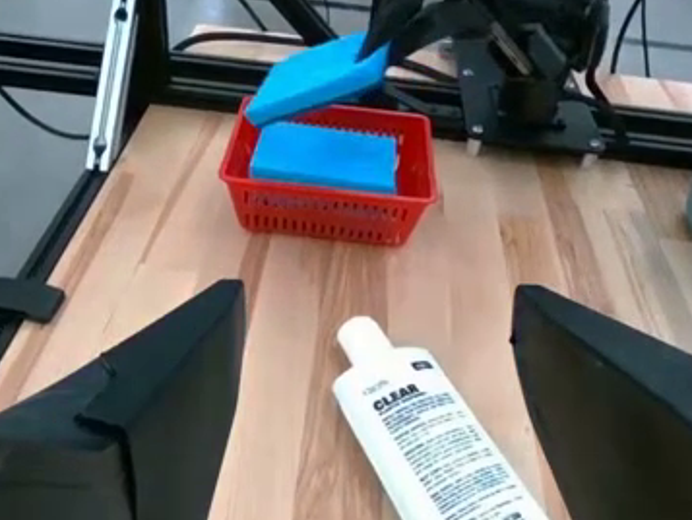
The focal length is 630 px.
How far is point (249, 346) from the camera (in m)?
0.400
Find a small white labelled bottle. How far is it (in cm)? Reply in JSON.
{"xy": [456, 489], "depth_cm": 30.4}
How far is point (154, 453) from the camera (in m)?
0.067
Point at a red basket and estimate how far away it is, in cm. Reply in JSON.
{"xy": [330, 214], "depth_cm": 45.7}
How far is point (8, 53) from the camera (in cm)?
63.3
